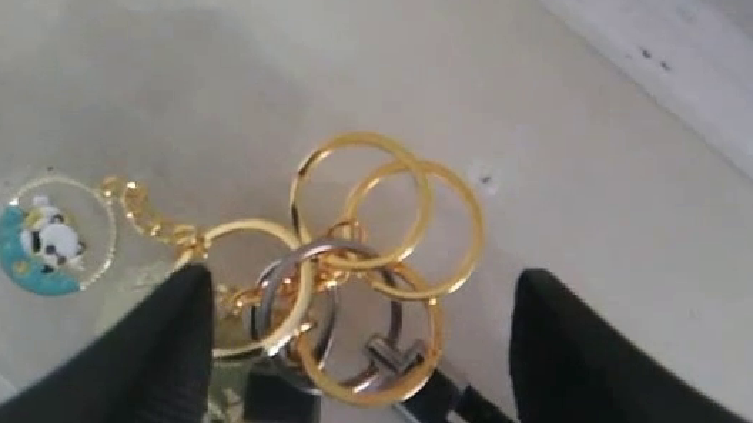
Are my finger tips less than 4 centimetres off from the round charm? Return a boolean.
false

